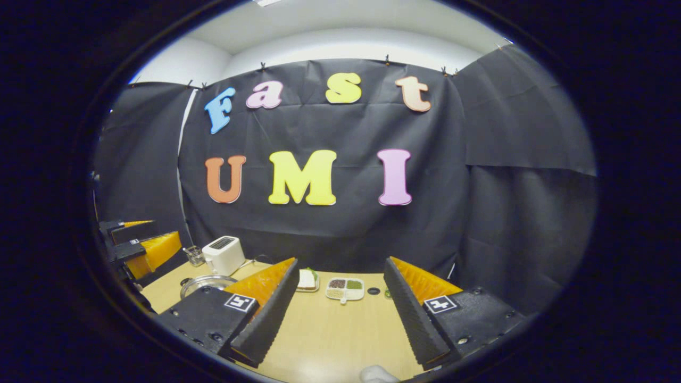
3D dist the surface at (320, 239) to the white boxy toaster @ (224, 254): 51.0 cm
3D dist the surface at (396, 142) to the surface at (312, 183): 49.8 cm
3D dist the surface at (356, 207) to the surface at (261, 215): 51.7 cm
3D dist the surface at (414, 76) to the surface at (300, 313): 147.7 cm
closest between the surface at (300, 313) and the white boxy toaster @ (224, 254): the surface at (300, 313)
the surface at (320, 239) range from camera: 87.9 cm
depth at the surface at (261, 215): 86.1 cm
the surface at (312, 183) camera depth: 86.7 cm
